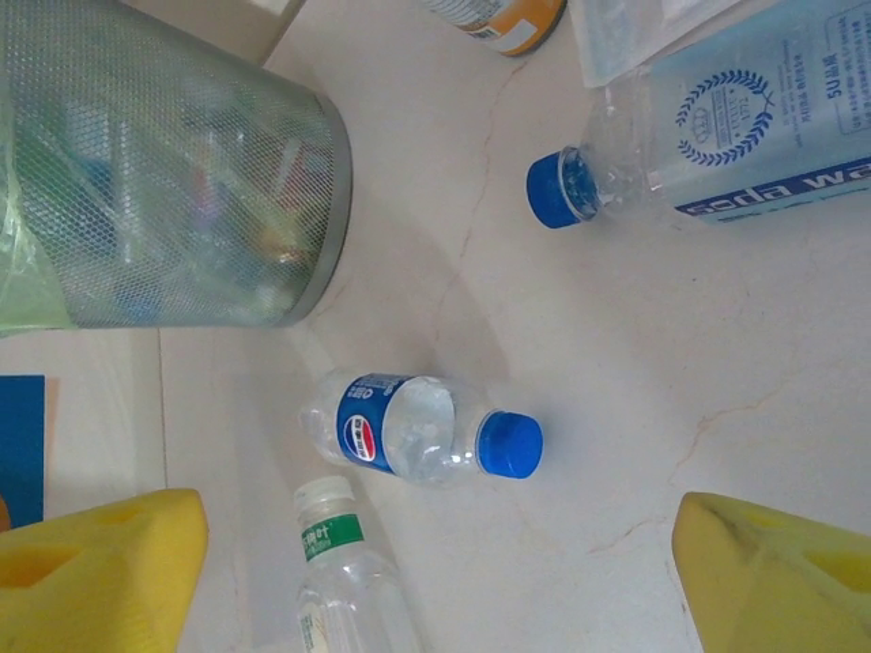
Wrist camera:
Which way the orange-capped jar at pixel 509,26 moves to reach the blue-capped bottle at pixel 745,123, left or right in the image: right.
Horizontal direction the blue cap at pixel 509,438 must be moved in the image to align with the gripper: left.
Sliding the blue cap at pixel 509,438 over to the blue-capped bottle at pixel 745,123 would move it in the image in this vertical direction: up.
